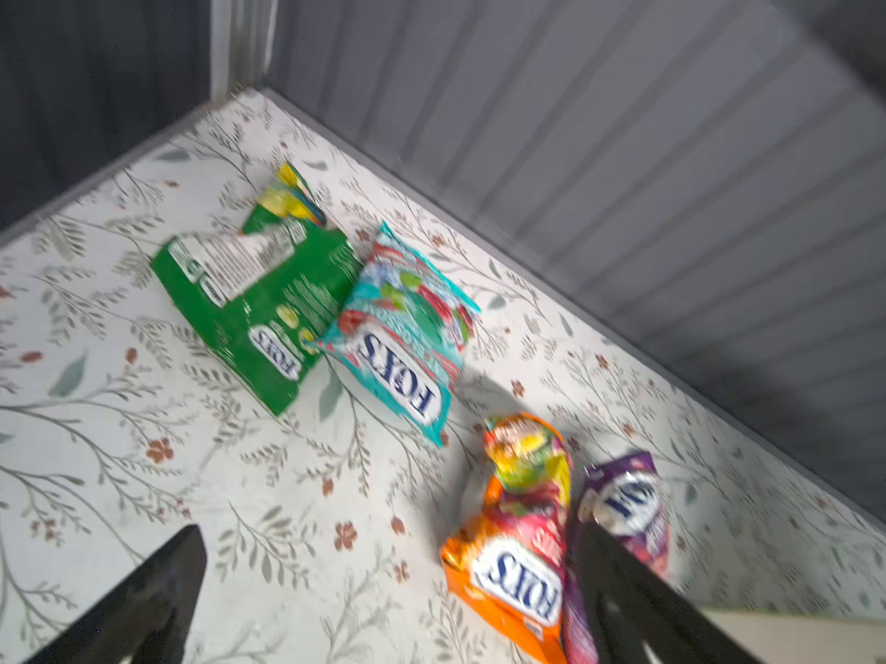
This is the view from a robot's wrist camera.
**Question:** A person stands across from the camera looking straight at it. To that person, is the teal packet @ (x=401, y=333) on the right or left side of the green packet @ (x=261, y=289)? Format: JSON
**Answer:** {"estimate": "left"}

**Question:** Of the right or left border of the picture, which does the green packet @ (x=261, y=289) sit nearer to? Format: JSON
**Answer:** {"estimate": "left"}

